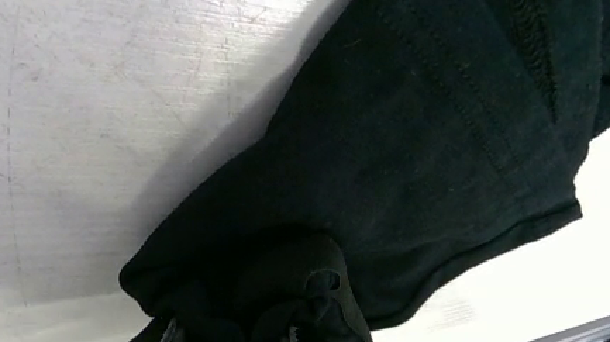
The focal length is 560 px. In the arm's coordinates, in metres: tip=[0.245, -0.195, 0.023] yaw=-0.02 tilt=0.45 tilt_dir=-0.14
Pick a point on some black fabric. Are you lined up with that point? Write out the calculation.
Black fabric: at (423, 147)
Going straight down, the gripper lands at: (240, 300)
Error right in the picture ≈ 0.045 m
Error up in the picture ≈ 0.042 m
Picture right, in the arm's axes = (cos(yaw), sin(yaw)) = (cos(-0.02), sin(-0.02)) = (1.000, -0.020)
Picture up, in the arm's axes = (-sin(yaw), cos(yaw)) = (0.020, 1.000)
Move = error right × picture right + error up × picture up = 0.045 × (1.000, -0.020) + 0.042 × (0.020, 1.000) = (0.046, 0.041) m
Target = tip + move = (0.245, -0.195) + (0.046, 0.041) = (0.291, -0.154) m
Length of the move = √(0.046² + 0.041²) = 0.062 m
Lined up (within 0.02 m)? 0.062 ≥ 0.02, so no
